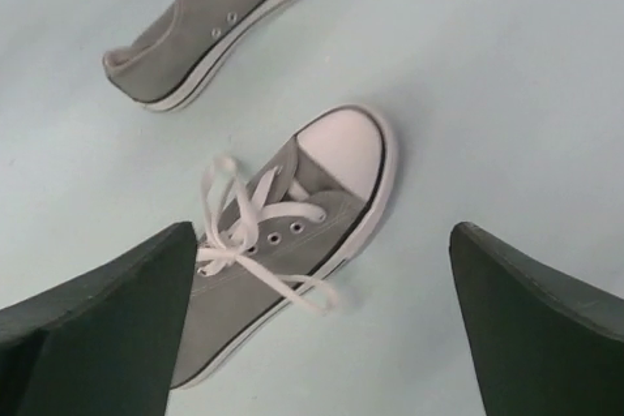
If you cropped rows off the bottom of the photo one at a time, which of the shoe near 310,210 or the white toe cap near 343,141 would disappear first? The shoe
If a banner gradually covered the image from the top down, which of the white toe cap near 343,141 or the shoe near 310,210 would be hidden first? The white toe cap
